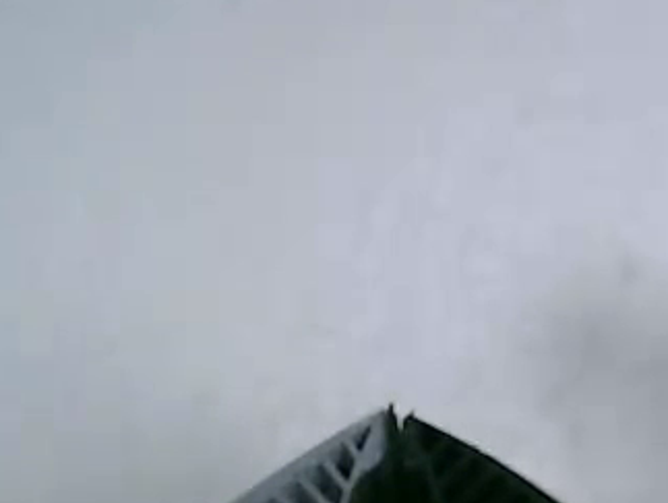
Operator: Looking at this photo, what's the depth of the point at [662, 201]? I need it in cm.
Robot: It's roughly 25.1 centimeters from the lens.
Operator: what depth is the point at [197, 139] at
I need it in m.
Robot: I'd estimate 0.307 meters.
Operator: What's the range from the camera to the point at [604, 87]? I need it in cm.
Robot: I'd estimate 28.0 centimeters.
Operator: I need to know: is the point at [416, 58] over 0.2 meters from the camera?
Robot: Yes
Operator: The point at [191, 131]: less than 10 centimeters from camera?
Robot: No
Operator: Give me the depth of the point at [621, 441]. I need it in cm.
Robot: That's 21.5 centimeters.
